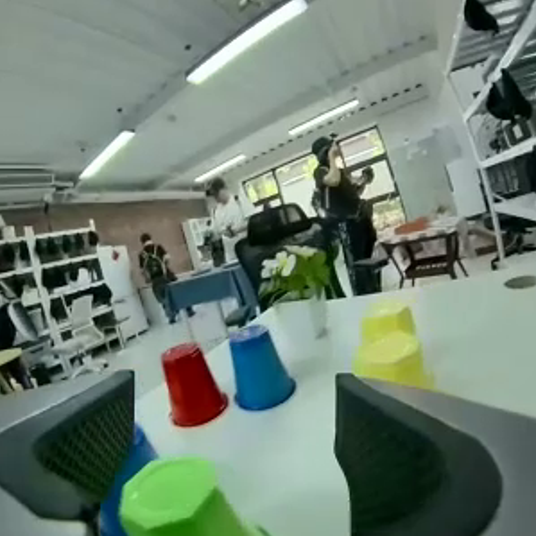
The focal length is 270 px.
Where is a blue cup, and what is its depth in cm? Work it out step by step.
Position in the image: (259, 371)
Opposite edges: (234, 379), (278, 357)
Apparent size = √((278 - 234)² + (379 - 357)²) = 49 px
Actual size ≈ 5.2 cm
Depth = focal length × actual size / apparent size = 270 × 5.2 / 49 = 28.7 cm
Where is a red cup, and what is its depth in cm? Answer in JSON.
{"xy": [196, 397], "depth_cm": 27.0}
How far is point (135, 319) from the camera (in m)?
4.113
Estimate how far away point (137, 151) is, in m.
4.032
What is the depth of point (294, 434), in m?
0.210
